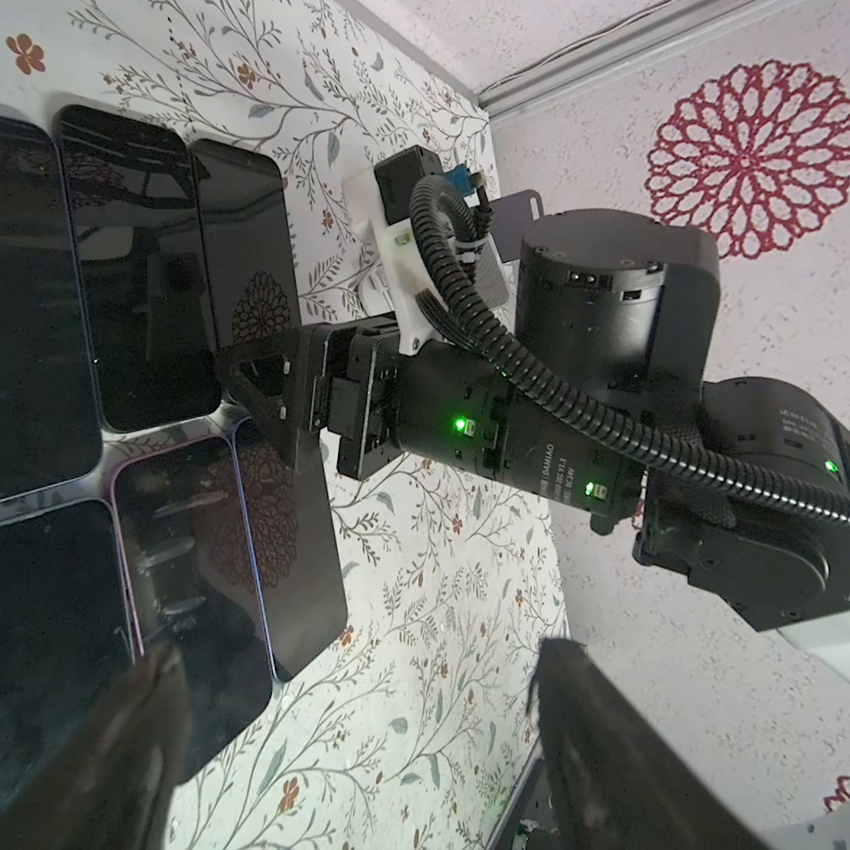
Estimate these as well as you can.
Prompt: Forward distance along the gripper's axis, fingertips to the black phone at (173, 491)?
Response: approximately 15 centimetres

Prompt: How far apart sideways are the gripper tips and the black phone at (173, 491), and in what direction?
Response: left by 9 centimetres

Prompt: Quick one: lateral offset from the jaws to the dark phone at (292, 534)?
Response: left by 4 centimetres

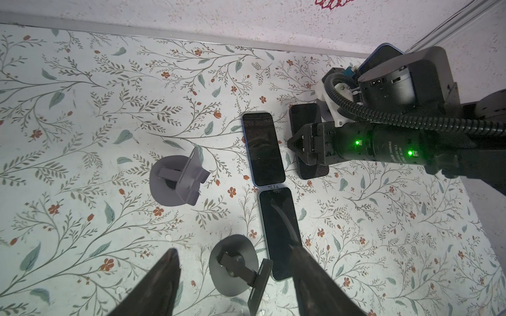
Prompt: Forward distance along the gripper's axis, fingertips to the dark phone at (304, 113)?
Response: approximately 34 centimetres

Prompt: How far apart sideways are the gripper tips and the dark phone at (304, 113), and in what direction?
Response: right by 16 centimetres

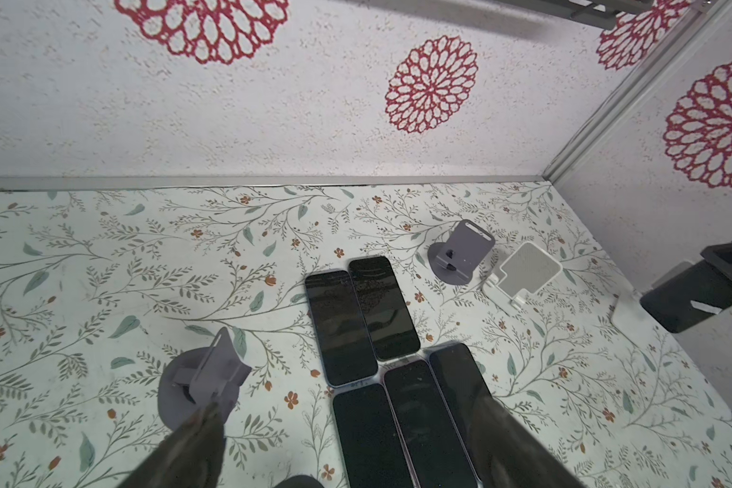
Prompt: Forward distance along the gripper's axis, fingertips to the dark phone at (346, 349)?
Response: approximately 25 centimetres

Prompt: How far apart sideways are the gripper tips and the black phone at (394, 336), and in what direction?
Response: right by 6 centimetres

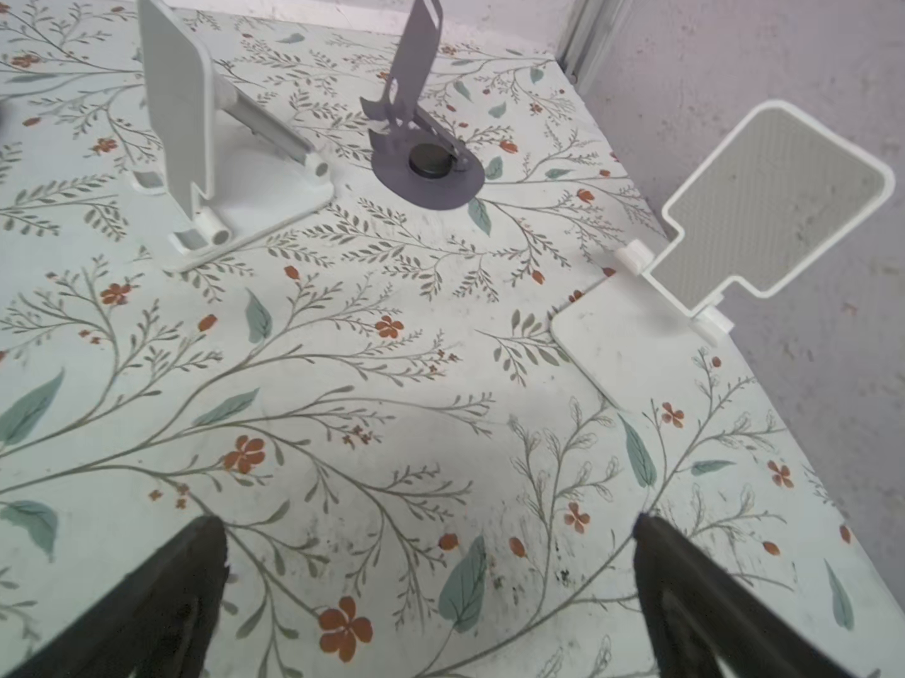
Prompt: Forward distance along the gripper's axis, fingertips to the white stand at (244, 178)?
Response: approximately 20 centimetres

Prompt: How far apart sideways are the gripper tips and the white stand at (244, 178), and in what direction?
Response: left by 11 centimetres

